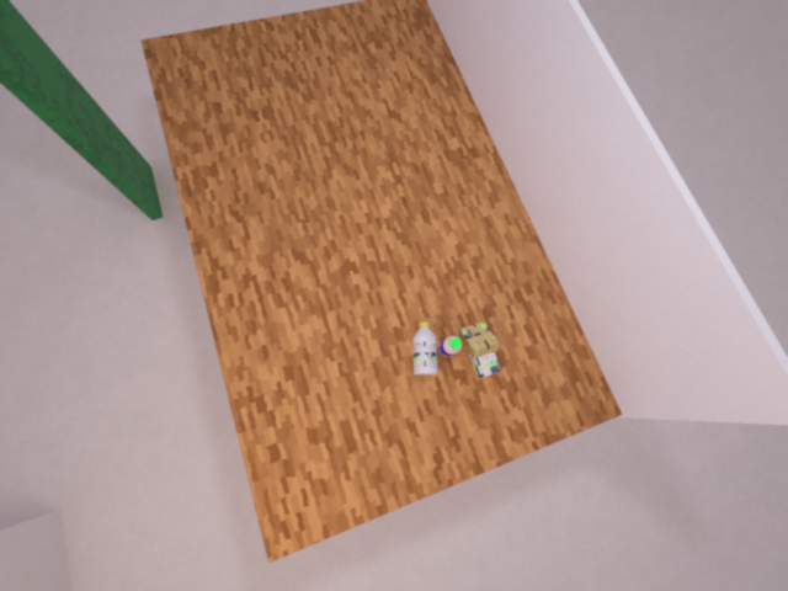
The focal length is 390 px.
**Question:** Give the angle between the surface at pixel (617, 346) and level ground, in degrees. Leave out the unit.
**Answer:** 90

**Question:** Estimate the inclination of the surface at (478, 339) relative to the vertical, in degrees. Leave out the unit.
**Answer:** 58

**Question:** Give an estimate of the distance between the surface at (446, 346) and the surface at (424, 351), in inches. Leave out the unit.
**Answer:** 2.6

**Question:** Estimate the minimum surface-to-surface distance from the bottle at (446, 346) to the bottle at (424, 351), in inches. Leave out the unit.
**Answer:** 0.6

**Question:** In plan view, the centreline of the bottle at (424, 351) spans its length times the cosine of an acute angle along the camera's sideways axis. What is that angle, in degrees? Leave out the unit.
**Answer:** 90

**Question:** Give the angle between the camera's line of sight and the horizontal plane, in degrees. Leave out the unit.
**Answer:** 73

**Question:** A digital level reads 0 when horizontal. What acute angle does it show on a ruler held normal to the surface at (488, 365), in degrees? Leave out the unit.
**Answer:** 90

